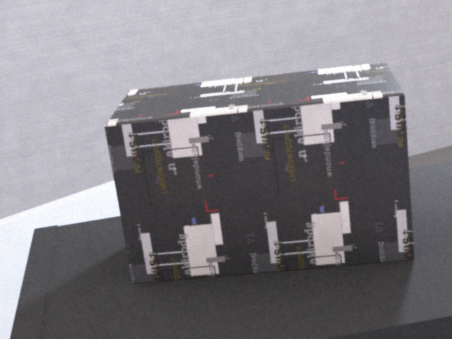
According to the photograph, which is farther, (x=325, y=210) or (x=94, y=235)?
(x=94, y=235)

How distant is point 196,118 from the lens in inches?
13.94

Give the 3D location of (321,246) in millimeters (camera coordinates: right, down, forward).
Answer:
(42, 34, 370)

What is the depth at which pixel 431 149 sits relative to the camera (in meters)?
3.966

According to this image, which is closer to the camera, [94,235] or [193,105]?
[193,105]

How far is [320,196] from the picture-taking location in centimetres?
36.2

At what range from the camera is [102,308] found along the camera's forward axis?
364 mm

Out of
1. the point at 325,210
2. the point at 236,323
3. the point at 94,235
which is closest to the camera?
the point at 236,323

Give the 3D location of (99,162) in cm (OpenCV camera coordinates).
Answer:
(-50.2, -3.0, 339.2)

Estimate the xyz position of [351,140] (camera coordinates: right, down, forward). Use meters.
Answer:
(0.052, -0.012, 0.353)

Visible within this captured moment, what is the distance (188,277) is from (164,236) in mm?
22

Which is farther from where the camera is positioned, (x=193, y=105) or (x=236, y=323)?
(x=193, y=105)

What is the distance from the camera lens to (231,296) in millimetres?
360

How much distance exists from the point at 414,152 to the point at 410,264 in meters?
3.659

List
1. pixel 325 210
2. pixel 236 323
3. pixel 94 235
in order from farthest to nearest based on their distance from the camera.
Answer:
1. pixel 94 235
2. pixel 325 210
3. pixel 236 323

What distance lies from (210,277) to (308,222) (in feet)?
0.166

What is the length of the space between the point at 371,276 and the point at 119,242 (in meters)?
0.135

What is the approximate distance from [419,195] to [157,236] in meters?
0.147

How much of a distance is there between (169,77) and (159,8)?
277 millimetres

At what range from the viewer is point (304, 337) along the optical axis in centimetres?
32.0

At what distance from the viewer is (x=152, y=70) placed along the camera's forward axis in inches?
132.81

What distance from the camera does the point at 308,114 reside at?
0.350 metres

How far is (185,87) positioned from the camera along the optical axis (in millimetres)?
403
